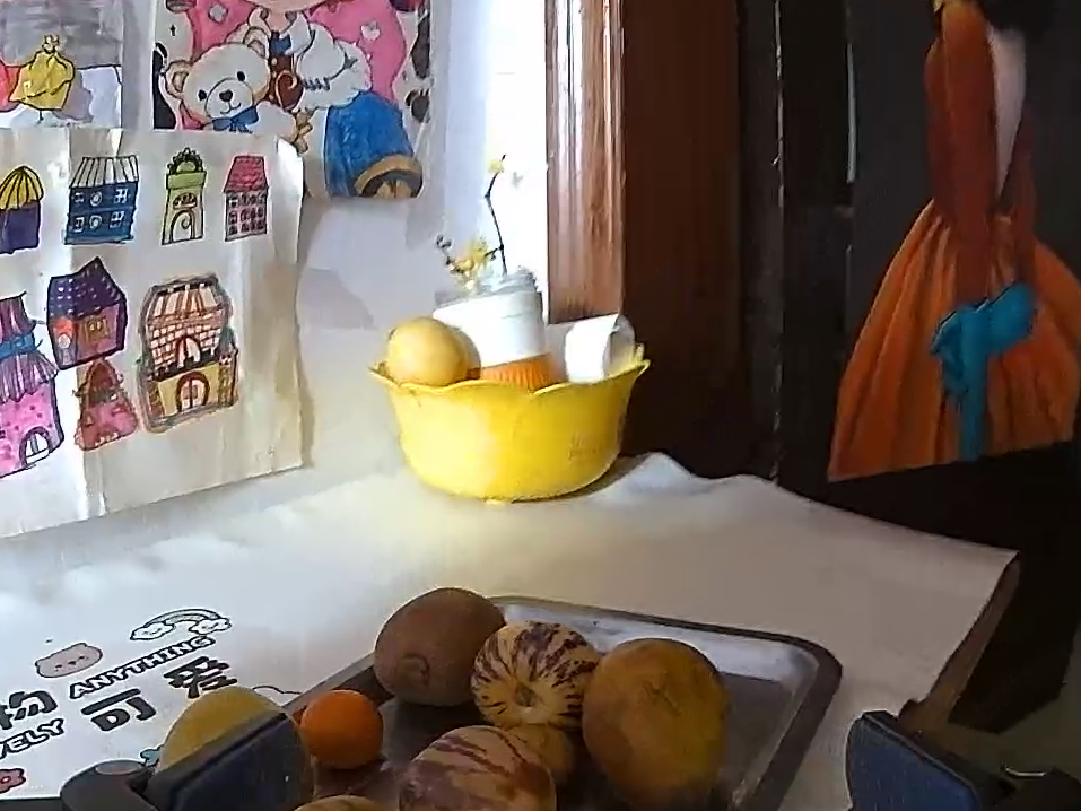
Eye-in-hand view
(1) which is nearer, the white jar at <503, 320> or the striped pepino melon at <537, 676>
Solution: the striped pepino melon
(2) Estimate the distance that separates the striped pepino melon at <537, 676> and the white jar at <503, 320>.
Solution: 34.5cm
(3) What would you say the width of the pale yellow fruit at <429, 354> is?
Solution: 5.6cm
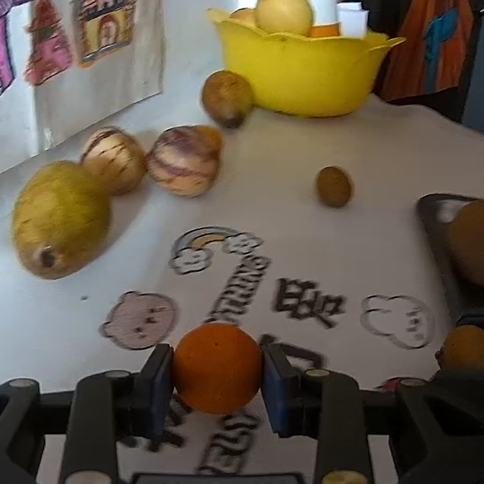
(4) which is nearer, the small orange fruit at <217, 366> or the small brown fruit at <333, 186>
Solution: the small orange fruit
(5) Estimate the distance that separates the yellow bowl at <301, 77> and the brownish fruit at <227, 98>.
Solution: 7.6cm
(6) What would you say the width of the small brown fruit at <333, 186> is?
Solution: 2.9cm
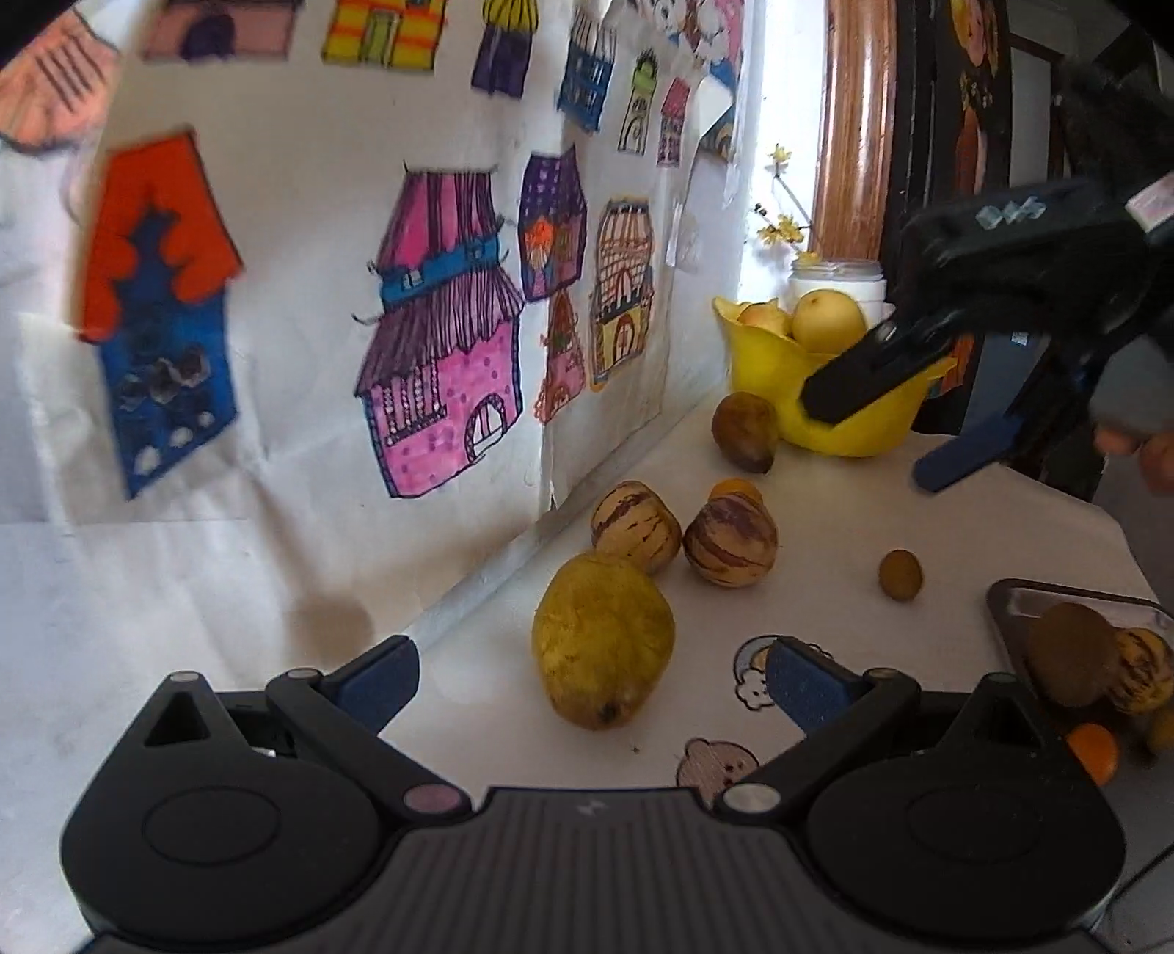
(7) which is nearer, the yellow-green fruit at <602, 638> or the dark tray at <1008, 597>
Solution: the yellow-green fruit
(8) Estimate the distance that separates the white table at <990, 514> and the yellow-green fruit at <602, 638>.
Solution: 38.3cm
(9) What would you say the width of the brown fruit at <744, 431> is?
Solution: 5.1cm
